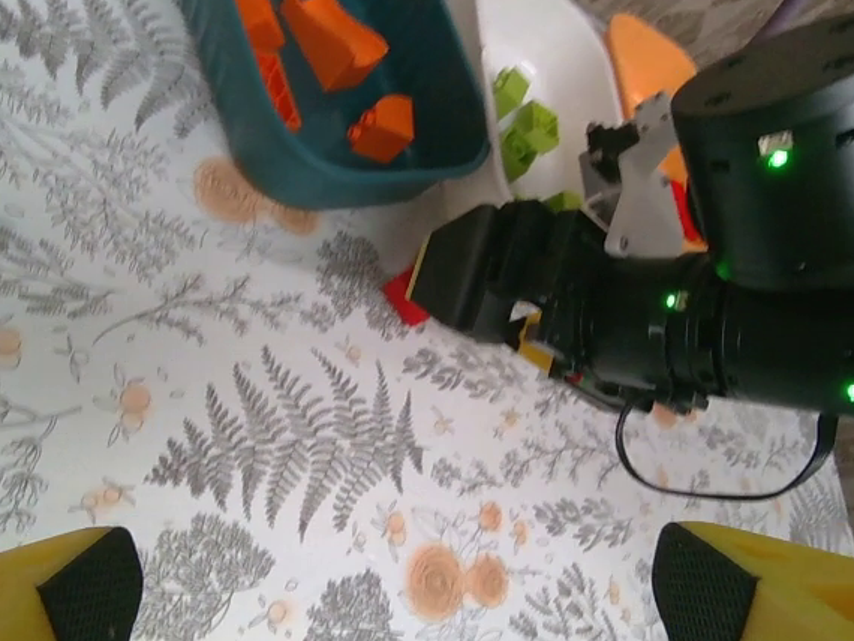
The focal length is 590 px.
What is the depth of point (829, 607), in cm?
6.8
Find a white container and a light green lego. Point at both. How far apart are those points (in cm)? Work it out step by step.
White container: pixel (520, 23), depth ~ 49.3 cm
Light green lego: pixel (510, 86), depth ~ 45.4 cm
Difference in the image plane ~ 7.3 cm
Depth difference = 49.3 - 45.4 = 3.9 cm
Total distance = sqrt(difference in the image plane**2 + depth difference**2) = sqrt(7.3**2 + 3.9**2) = 8.3 cm
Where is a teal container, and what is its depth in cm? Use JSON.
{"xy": [307, 168], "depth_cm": 28.9}
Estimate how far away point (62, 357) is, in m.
0.257
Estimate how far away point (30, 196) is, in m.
0.268
